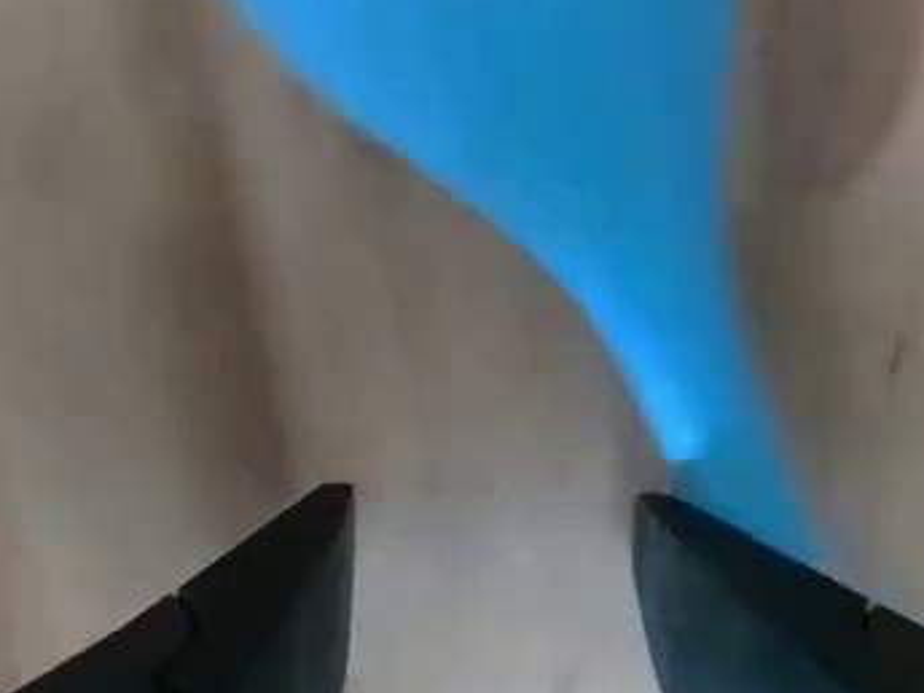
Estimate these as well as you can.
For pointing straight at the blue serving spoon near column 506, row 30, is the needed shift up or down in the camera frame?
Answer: Up.
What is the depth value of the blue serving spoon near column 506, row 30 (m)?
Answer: 0.087m.
